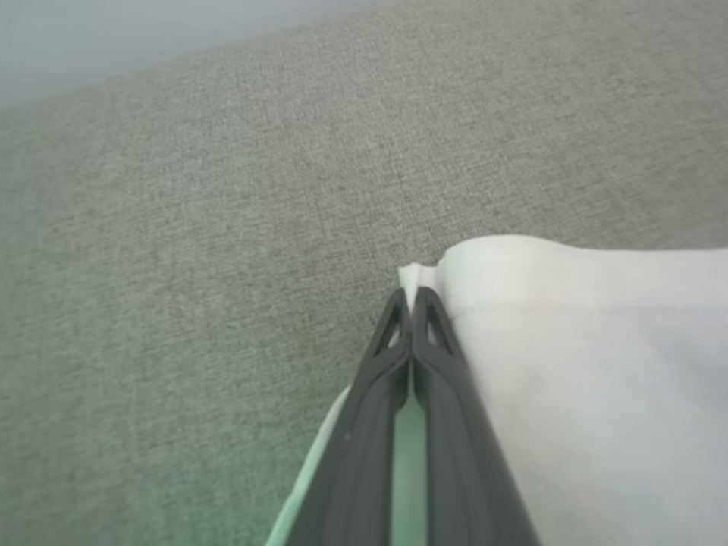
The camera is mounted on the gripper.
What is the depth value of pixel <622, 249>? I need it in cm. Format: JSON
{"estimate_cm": 9.6}

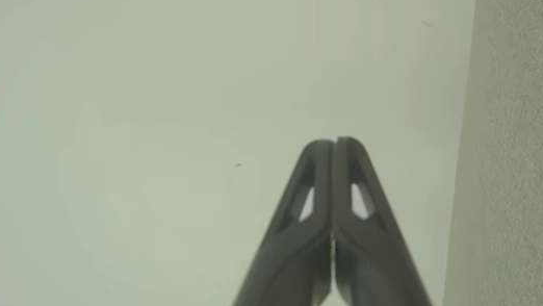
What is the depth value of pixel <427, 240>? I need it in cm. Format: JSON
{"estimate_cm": 67.2}

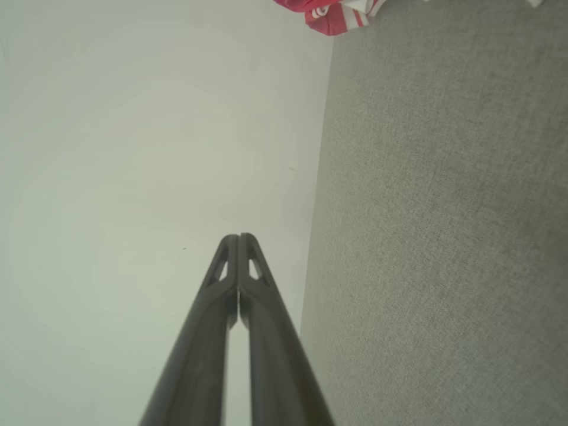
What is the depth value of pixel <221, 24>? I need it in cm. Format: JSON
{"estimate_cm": 47.6}

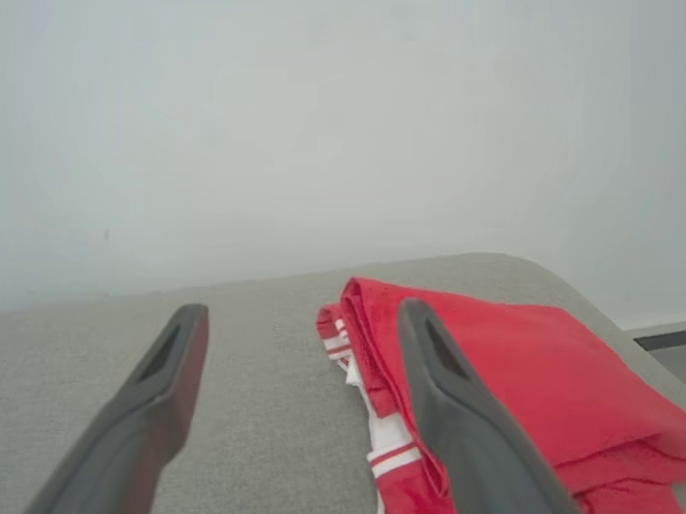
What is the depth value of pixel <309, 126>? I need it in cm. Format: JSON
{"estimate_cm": 57.2}

